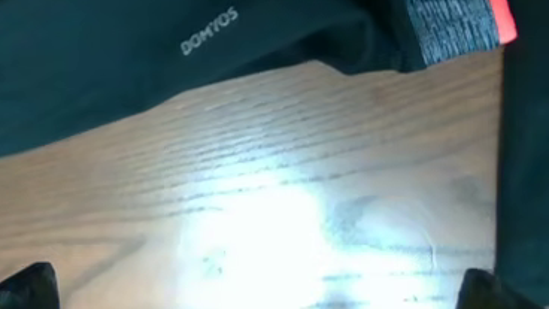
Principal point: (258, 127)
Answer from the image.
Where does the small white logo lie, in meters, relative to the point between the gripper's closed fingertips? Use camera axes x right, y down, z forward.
-0.029, -0.092, 0.191
